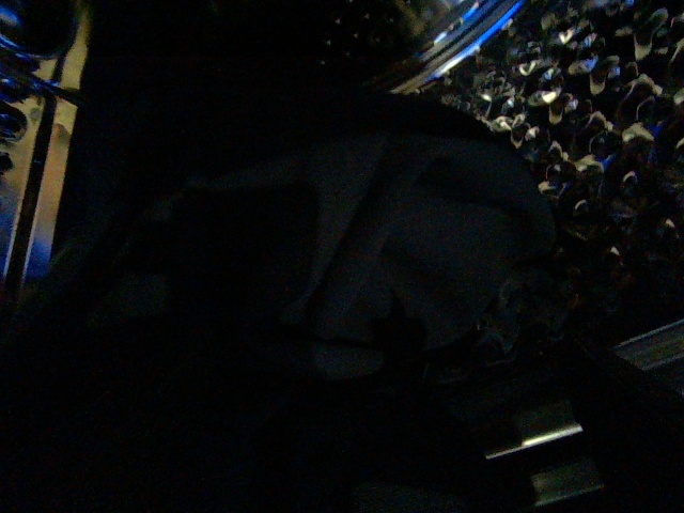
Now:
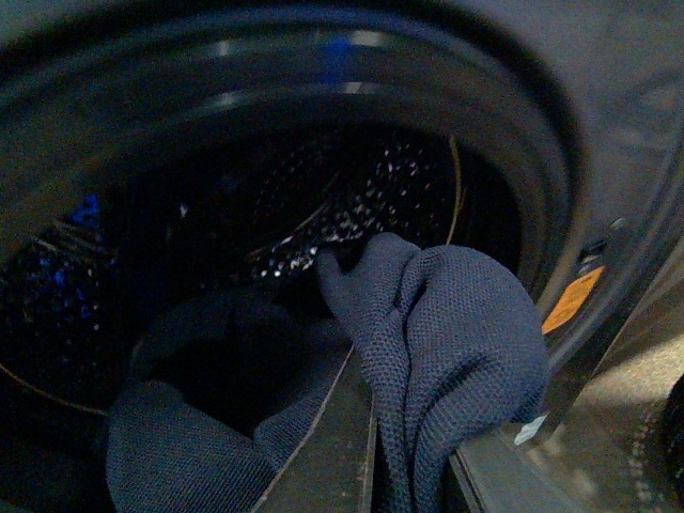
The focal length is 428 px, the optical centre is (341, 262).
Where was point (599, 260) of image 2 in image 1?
out of view
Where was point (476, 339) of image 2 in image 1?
moved
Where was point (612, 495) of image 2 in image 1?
out of view
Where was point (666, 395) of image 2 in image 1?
out of view
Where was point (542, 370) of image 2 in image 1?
on the gripper
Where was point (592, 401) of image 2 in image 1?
out of view
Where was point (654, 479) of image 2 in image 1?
out of view
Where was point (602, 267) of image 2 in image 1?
out of view
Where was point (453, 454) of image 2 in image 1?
on the gripper
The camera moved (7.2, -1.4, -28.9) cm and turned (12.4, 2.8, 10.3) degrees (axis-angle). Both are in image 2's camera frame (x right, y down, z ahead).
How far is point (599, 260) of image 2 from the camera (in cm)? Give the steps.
Same point in image 1: out of view, so can't triangulate
Depth by eye ≈ 30.7 cm
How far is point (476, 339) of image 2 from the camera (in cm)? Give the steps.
Same point in image 1: it moved, so can't triangulate
Depth by eye ≈ 7.4 cm
